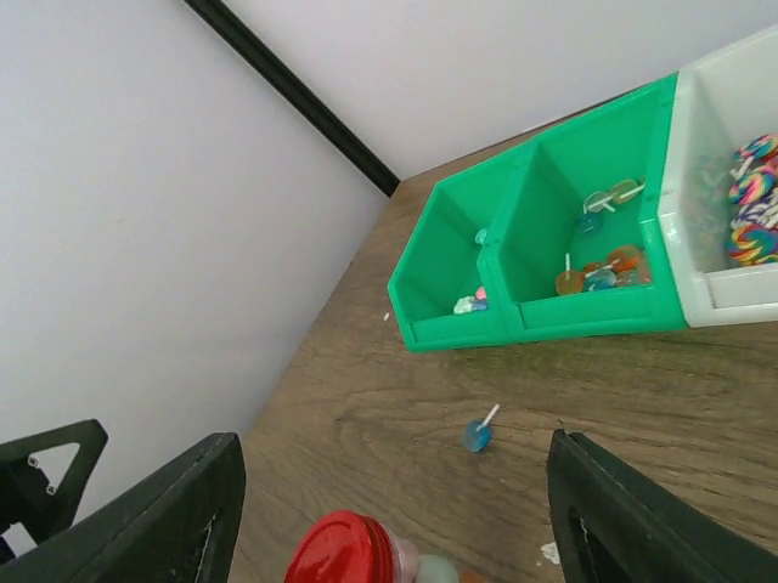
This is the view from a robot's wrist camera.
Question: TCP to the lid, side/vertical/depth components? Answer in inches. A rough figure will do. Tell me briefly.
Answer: Shift 1 inch left, 5 inches down and 3 inches forward.

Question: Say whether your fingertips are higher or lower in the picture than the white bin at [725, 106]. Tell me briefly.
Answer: In the picture, the fingertips appear lower than the white bin at [725, 106].

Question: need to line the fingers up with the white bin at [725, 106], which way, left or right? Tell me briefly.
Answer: It's right for the white bin.

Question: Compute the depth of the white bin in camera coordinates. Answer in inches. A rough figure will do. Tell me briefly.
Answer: I'd estimate 13 inches.

